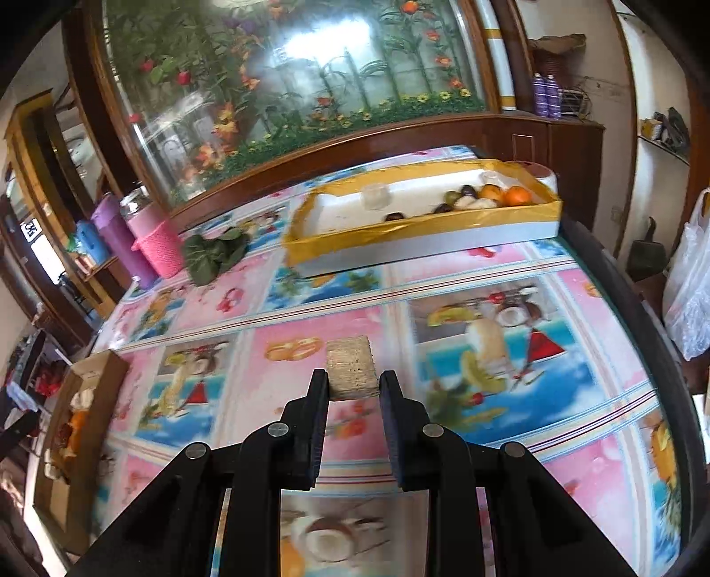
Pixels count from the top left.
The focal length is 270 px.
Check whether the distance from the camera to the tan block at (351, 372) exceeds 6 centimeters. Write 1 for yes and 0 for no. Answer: 1
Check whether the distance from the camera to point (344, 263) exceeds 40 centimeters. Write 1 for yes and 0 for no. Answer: 0
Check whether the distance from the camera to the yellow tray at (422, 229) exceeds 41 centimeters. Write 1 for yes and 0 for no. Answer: 0
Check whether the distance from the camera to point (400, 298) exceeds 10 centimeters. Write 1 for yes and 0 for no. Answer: 1
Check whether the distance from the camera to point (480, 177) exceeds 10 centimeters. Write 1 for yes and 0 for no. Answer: 1
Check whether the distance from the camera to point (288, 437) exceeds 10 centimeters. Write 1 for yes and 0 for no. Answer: 0
